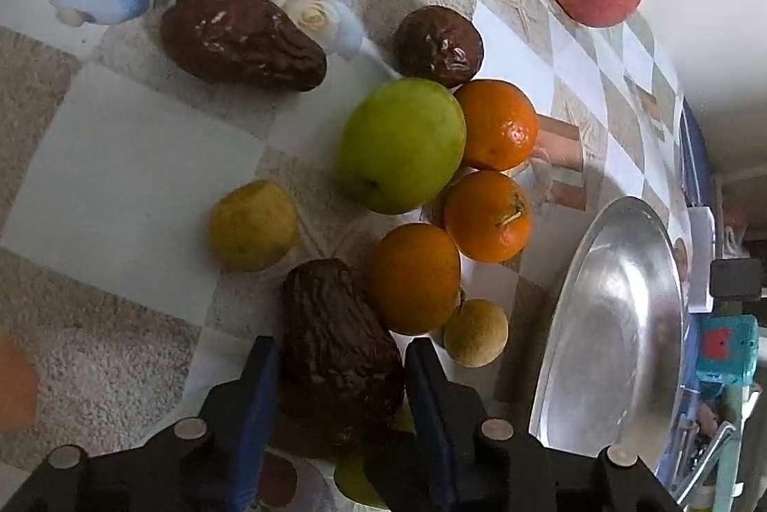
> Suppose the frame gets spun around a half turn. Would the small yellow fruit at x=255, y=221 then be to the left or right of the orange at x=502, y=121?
right
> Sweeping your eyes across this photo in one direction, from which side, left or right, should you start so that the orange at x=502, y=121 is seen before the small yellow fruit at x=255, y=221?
right
